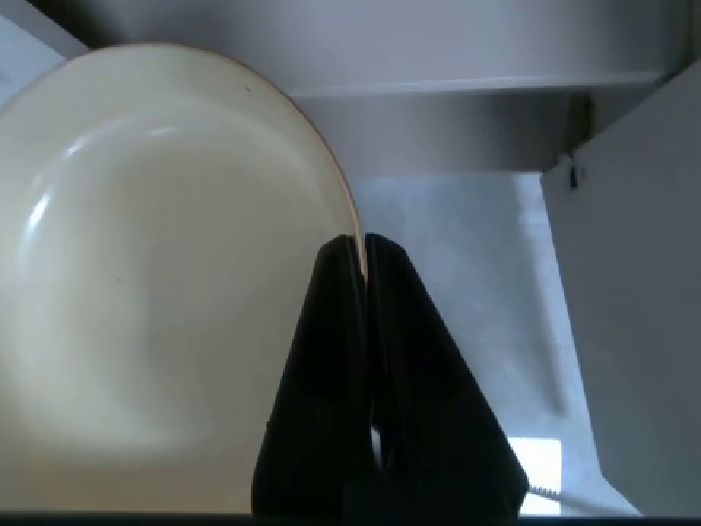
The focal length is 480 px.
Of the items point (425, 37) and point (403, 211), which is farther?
point (403, 211)

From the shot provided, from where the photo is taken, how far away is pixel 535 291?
747mm

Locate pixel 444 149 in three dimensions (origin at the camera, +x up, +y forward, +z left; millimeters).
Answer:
(153, 652, -127)

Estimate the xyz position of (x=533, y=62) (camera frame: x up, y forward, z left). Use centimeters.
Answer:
(15.5, 37.3, -14.1)

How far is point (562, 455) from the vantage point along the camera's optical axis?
2.427 ft

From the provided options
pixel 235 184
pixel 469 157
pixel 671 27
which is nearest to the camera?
pixel 235 184

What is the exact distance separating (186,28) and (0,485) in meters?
0.378

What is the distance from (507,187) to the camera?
75.5 centimetres

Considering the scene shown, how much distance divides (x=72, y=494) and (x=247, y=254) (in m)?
0.090

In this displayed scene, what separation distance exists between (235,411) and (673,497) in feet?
1.489

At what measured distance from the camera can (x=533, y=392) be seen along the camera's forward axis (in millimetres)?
744

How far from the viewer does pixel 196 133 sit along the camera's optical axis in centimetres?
15.3

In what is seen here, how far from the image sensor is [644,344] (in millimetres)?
425

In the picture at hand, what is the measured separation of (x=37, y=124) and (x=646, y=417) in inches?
20.17

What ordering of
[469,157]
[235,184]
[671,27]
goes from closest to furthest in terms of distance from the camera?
[235,184], [671,27], [469,157]

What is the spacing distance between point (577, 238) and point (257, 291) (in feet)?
1.519

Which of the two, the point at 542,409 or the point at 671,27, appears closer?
the point at 671,27

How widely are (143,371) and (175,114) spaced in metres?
0.086

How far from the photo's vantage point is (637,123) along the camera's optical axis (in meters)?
0.375

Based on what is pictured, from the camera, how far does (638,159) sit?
381 millimetres

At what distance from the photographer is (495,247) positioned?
2.476 feet

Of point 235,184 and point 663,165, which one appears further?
point 663,165

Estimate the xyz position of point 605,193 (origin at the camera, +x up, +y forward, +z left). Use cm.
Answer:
(6.4, 44.8, -23.3)
